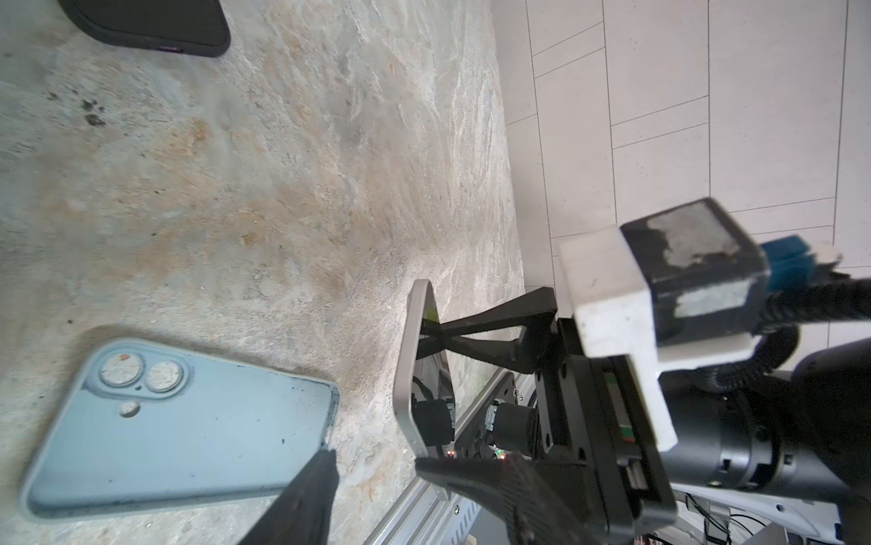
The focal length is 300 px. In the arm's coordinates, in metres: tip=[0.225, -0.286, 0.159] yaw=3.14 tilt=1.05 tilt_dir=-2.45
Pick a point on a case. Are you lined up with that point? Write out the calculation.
Case: pixel (179, 425)
Spot straight below the gripper: (215, 402)
Offset right in the picture ≈ -0.017 m
Offset up in the picture ≈ -0.008 m
Picture right, in the arm's axes = (cos(yaw), sin(yaw)) = (cos(3.14), sin(3.14)) = (-1.000, 0.002)
Picture up, in the arm's axes = (-sin(yaw), cos(yaw)) = (-0.002, -1.000)
Move = offset right × picture right + offset up × picture up = -0.017 × (-1.000, 0.002) + (-0.008) × (-0.002, -1.000) = (0.017, 0.008) m
Goal = tip + move = (0.225, -0.286) + (0.017, 0.008) = (0.242, -0.278) m
Length of the move = √(0.017² + 0.008²) = 0.019 m
Lined up (within 0.02 m)? 0.019 < 0.02, so yes
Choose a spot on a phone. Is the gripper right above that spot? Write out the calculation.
Phone: pixel (414, 377)
Spot straight below the gripper: (215, 402)
Offset right in the picture ≈ 0.033 m
Offset up in the picture ≈ 0.019 m
Picture right, in the arm's axes = (cos(yaw), sin(yaw)) = (cos(3.14), sin(3.14)) = (-1.000, 0.002)
Picture up, in the arm's axes = (-sin(yaw), cos(yaw)) = (-0.002, -1.000)
Move = offset right × picture right + offset up × picture up = 0.033 × (-1.000, 0.002) + 0.019 × (-0.002, -1.000) = (-0.033, -0.019) m
Goal = tip + move = (0.225, -0.286) + (-0.033, -0.019) = (0.192, -0.305) m
Length of the move = √((-0.033)² + (-0.019)²) = 0.038 m
Lined up (within 0.02 m)? 0.038 ≥ 0.02, so no
